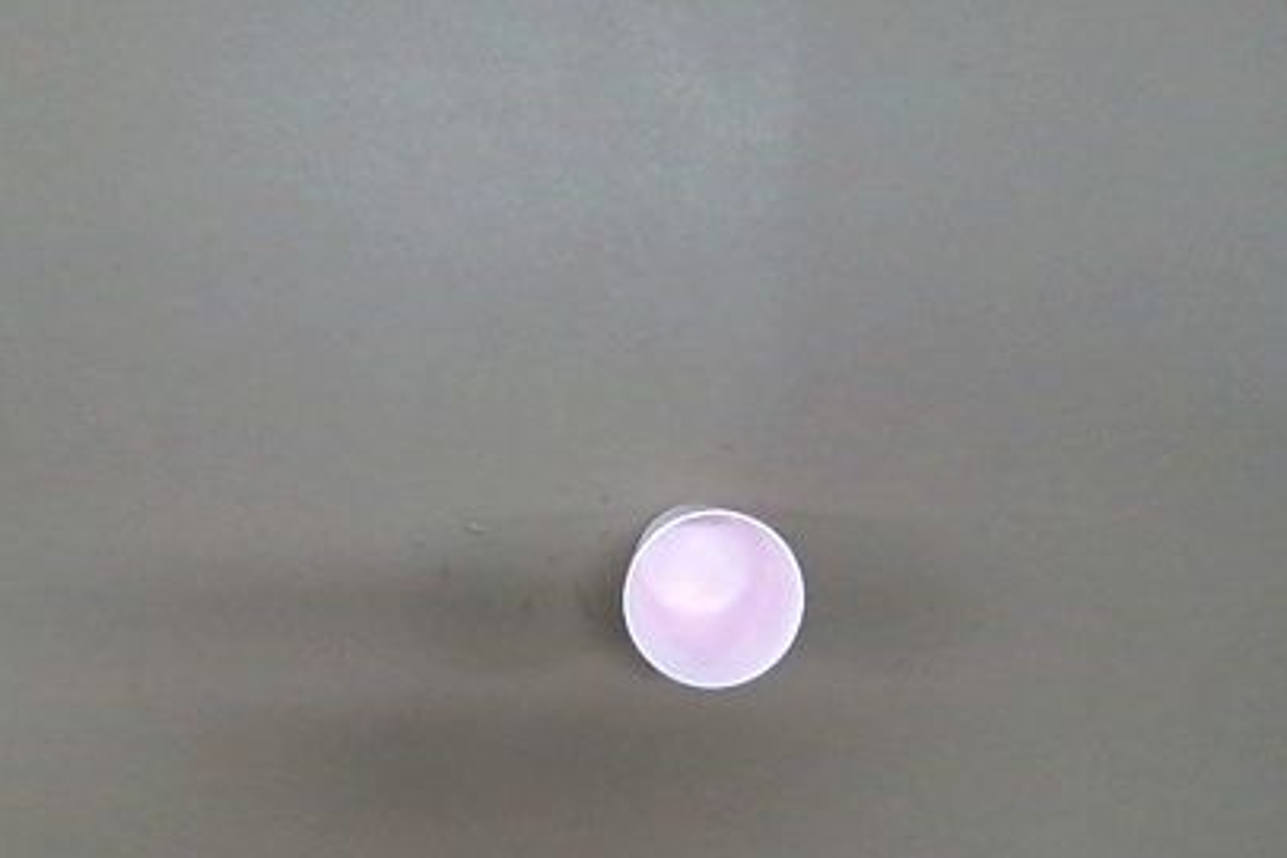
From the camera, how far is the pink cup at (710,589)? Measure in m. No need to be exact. Depth: 0.59 metres.
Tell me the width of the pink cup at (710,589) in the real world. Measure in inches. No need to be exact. Best guess: 3 inches.
